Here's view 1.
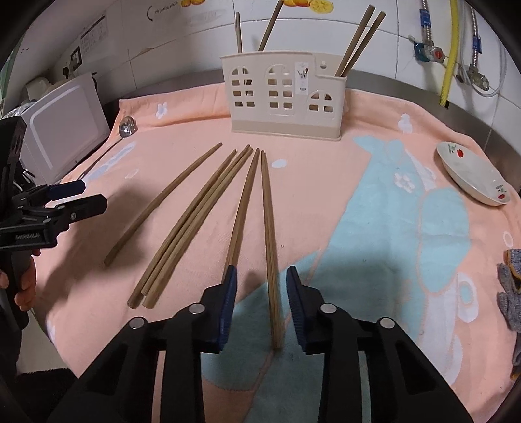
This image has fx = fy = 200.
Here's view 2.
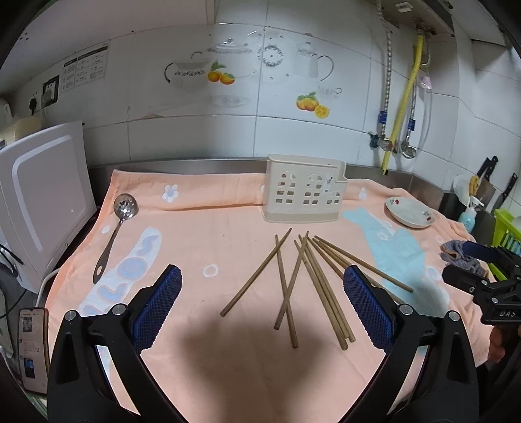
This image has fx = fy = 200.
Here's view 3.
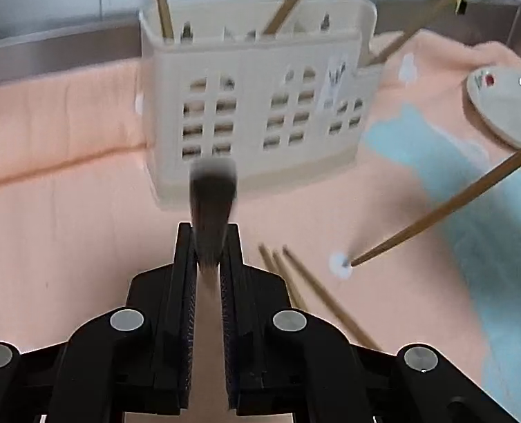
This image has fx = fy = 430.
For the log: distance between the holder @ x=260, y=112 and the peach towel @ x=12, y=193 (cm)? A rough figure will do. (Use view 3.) 21
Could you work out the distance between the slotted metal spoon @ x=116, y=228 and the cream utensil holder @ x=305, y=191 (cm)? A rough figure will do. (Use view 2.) 43
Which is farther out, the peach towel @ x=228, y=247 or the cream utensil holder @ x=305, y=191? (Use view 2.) cream utensil holder
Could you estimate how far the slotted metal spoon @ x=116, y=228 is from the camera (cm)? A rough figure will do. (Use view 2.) 36
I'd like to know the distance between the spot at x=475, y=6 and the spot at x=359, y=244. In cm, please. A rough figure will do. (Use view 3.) 41
